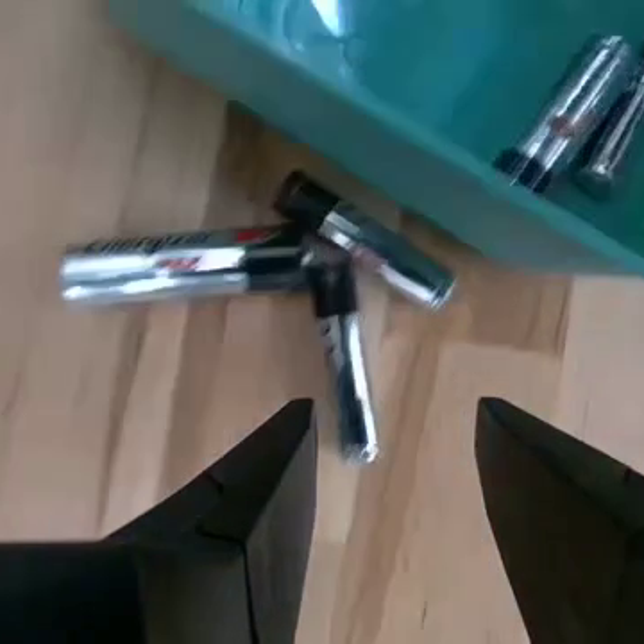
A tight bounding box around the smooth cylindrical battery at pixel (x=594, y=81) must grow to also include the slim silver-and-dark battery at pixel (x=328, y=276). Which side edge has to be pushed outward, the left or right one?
left
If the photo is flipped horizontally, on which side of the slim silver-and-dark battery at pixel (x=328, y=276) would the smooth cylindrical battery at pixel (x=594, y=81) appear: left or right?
left
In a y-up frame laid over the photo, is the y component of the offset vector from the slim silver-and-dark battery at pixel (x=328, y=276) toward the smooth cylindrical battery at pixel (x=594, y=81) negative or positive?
positive
